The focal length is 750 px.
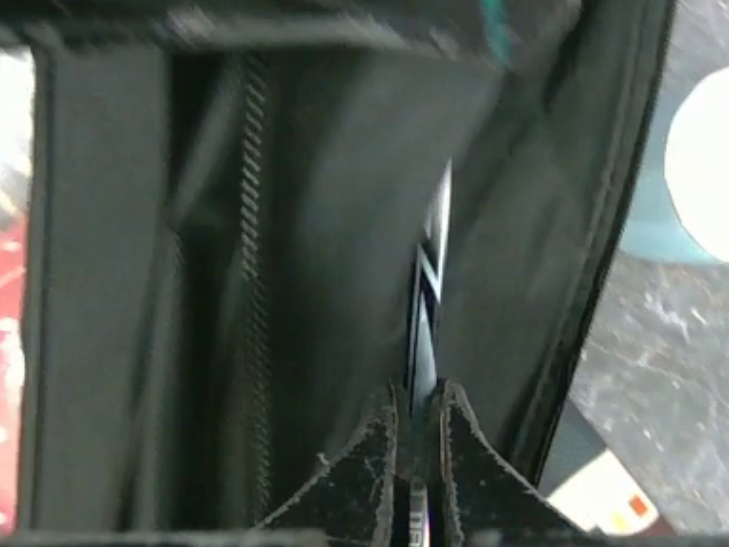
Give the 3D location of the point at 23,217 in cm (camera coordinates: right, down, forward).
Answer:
(-16.0, -2.6, 36.5)

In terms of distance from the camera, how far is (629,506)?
15.97 inches

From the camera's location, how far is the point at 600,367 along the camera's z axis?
40.6 cm

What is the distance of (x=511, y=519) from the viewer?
0.080 meters

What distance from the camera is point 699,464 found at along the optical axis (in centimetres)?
41.4

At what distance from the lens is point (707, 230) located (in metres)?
0.294

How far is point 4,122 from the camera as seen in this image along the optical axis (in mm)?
362

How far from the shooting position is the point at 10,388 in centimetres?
35.4

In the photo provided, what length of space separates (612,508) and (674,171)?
8.20 inches

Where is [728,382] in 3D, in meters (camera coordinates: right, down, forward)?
(0.214, 0.064, 0.416)

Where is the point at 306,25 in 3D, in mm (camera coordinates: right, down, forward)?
(-6, -26, 79)

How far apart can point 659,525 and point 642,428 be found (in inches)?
2.27

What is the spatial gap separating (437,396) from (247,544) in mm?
99

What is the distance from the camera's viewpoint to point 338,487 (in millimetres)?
92

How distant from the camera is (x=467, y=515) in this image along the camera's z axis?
0.081 metres

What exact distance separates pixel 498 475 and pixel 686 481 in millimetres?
375

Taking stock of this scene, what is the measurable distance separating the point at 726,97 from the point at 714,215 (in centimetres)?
4.9

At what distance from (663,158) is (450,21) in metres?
0.239
